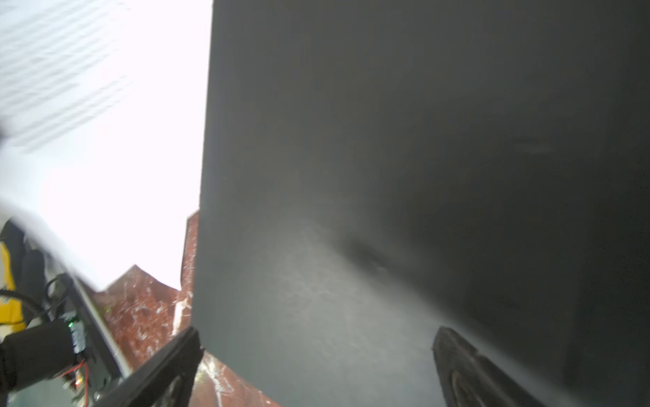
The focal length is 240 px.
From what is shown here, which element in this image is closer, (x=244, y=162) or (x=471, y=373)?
(x=471, y=373)

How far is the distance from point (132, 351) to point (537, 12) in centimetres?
41.8

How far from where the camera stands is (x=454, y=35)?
0.368 feet

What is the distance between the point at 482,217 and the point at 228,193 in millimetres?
164

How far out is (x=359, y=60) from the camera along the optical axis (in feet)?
0.436

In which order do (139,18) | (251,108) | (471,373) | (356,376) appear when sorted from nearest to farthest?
(471,373)
(356,376)
(251,108)
(139,18)

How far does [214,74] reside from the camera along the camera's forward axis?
187 mm

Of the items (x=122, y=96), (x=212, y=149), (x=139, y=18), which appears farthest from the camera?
(x=122, y=96)

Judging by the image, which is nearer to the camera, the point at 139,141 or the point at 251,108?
the point at 251,108

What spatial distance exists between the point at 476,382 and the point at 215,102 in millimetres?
214

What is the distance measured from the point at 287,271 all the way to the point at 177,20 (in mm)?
228

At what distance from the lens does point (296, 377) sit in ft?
0.522

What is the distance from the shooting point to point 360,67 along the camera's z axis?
0.133 m

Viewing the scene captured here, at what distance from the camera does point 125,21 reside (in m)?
0.250

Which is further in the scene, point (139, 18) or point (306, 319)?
point (139, 18)

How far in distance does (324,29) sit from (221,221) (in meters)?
0.146

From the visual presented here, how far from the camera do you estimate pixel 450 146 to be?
4.50 inches

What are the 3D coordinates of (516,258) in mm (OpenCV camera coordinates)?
(80, 22, 105)

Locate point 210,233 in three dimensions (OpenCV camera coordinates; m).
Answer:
(-0.096, 0.023, 0.194)

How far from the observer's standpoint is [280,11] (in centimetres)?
15.6

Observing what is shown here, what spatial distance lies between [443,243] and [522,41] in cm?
8.5

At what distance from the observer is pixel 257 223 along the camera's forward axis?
17.0cm

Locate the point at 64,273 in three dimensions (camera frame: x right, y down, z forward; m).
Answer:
(-0.406, 0.102, 0.351)
